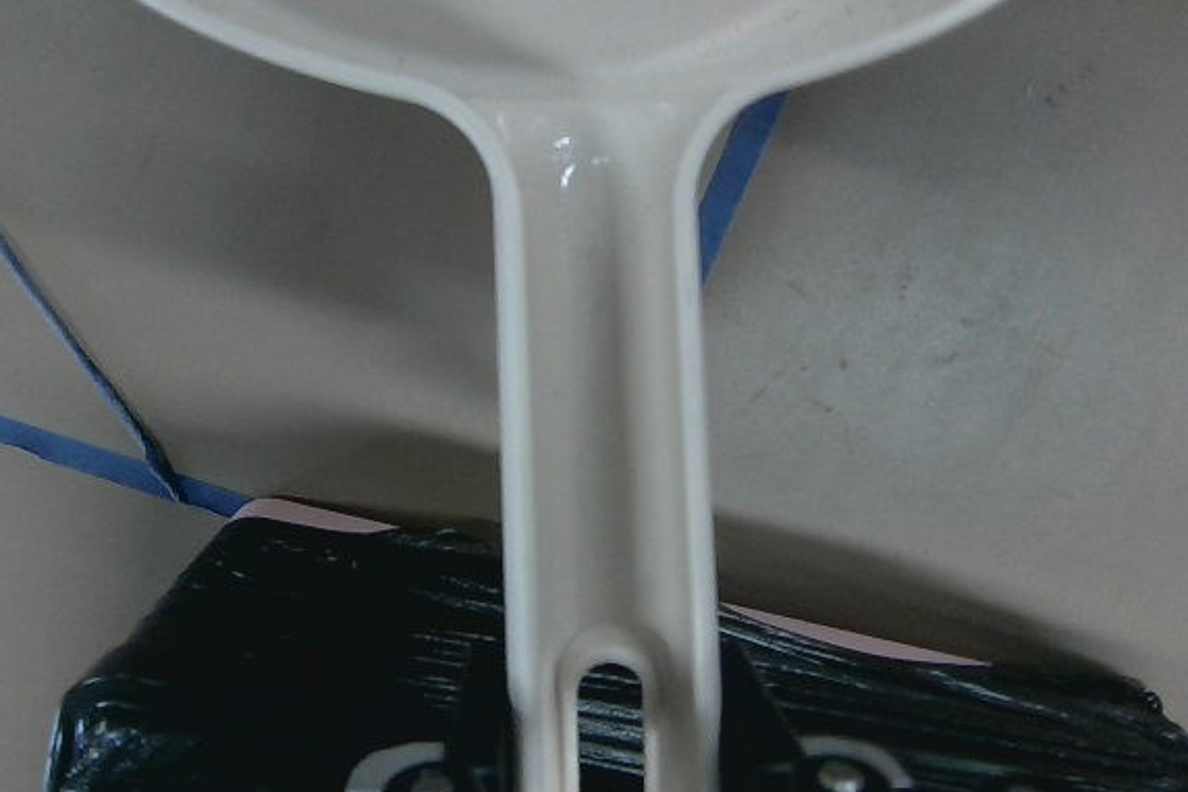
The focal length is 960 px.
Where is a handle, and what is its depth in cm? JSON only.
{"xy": [609, 510], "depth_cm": 14.6}
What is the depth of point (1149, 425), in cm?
28.8
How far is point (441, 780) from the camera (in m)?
0.111
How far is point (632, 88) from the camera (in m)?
0.160
